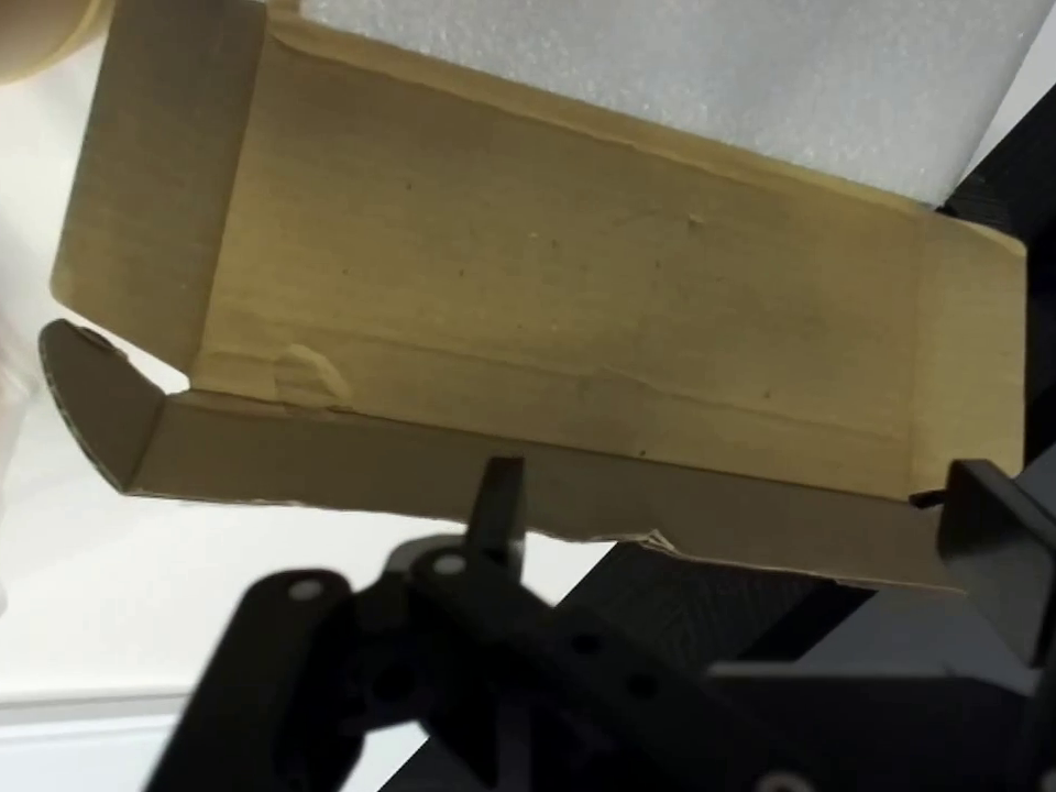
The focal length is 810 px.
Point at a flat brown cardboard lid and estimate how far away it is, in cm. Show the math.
Position in the image: (553, 286)
Edge pixels: (63, 228), (1025, 350)
Apparent size = √((1025 − 63)² + (350 − 228)²) = 970 px
True size ≈ 32.9 cm
Distance from the camera = focal length × true size ÷ apparent size = 810 × 32.9 ÷ 970 = 27.5 cm
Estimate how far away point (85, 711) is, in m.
0.433
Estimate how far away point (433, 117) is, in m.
0.260
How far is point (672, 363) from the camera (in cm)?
29.1
